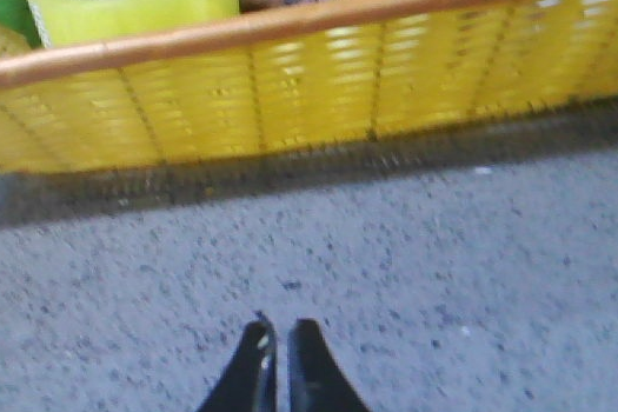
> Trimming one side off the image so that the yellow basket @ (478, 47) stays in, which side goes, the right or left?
left
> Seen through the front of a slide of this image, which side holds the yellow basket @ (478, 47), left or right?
right
